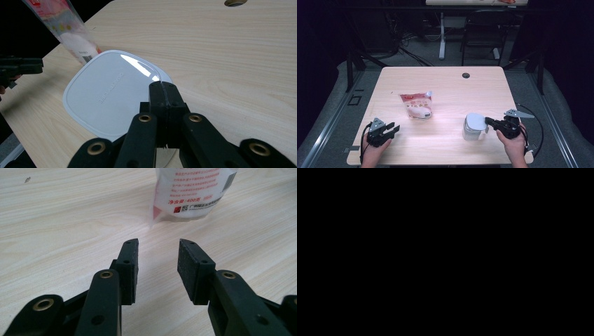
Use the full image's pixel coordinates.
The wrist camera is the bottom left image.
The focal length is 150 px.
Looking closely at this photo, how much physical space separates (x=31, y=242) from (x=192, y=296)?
17.9cm

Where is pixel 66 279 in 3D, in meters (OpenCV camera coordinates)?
(-0.079, 0.027, 0.147)

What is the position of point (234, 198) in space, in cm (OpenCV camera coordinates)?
(13.8, -8.6, 24.2)

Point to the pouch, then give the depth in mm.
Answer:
(190,192), 160 mm

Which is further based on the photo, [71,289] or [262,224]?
[262,224]

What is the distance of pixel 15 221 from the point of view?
0.18 metres

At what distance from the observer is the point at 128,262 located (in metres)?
0.08

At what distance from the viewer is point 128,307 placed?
5.38 inches

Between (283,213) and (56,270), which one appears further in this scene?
(283,213)

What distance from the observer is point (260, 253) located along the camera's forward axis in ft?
0.60

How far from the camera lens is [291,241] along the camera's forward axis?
0.648ft

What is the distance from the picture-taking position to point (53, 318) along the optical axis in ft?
0.17

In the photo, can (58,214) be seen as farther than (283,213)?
No

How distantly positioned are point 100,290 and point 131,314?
80 mm

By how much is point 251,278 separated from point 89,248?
0.584 ft

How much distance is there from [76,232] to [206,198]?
0.16 meters

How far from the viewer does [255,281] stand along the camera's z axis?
0.16 meters

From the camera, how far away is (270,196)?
9.95 inches
